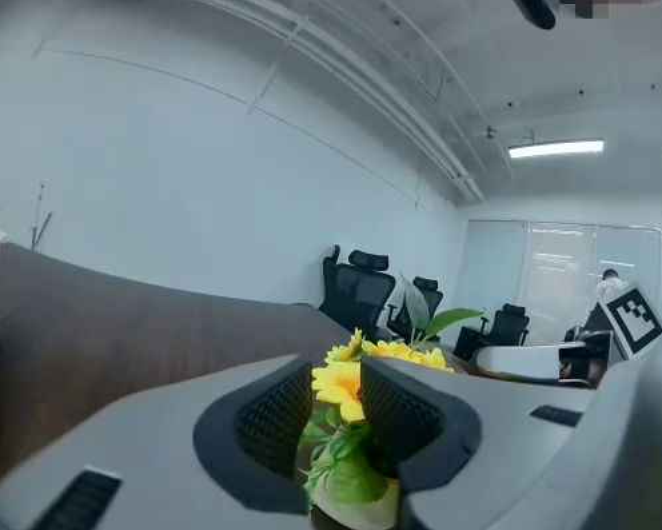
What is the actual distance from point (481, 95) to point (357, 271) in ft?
9.84

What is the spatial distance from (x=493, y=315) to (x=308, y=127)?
360.7 centimetres

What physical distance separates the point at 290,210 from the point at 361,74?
1.48 metres

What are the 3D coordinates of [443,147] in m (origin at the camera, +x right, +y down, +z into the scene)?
(1.386, -1.443, 2.034)

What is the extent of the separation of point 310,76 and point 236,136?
1077 millimetres

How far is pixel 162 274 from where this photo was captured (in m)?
1.34

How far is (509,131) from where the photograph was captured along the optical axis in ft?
6.50

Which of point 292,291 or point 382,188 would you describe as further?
point 382,188

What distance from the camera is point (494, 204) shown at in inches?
109.81

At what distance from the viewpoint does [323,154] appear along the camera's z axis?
187.0 centimetres

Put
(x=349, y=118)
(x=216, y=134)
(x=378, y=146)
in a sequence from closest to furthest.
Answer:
(x=216, y=134) → (x=349, y=118) → (x=378, y=146)

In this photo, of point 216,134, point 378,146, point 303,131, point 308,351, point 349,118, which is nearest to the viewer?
point 308,351

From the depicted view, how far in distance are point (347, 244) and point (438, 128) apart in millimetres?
2520

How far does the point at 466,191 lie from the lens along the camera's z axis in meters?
2.75

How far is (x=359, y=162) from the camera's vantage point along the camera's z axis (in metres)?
2.11

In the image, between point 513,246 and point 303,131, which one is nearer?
point 303,131

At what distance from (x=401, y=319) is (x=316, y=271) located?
4.311 ft

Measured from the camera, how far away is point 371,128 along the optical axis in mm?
2126

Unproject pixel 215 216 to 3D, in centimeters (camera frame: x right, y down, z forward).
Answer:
(-93.8, -38.0, 148.2)

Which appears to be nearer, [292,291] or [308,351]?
[308,351]

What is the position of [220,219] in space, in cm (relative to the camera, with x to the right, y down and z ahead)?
(-90.2, -36.2, 150.9)

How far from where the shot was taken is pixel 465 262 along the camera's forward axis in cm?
309.5

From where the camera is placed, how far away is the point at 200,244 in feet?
4.79
